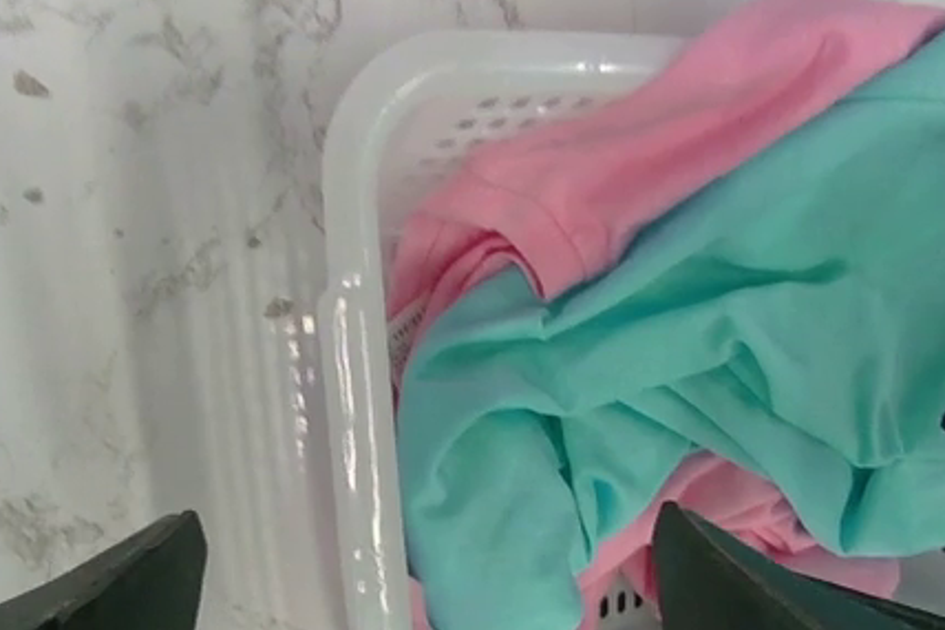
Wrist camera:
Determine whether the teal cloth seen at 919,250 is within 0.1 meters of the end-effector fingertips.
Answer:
no
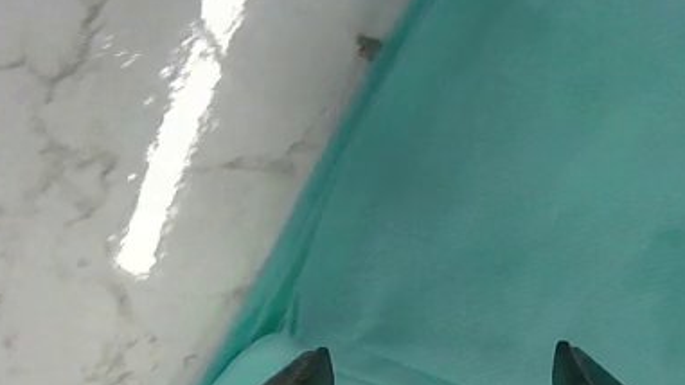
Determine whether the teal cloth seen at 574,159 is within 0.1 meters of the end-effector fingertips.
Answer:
yes
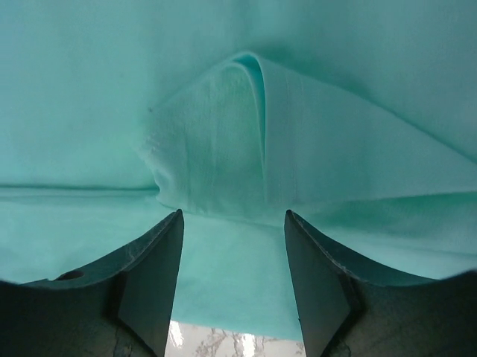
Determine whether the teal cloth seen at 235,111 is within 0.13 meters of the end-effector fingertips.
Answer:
yes
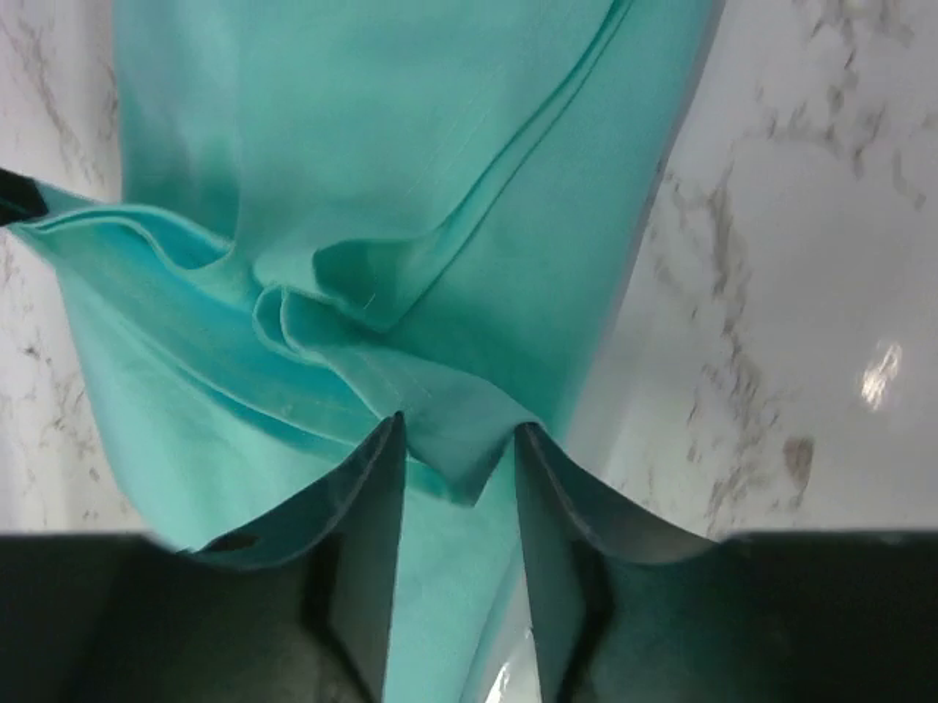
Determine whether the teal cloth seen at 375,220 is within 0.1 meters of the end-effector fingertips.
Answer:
yes
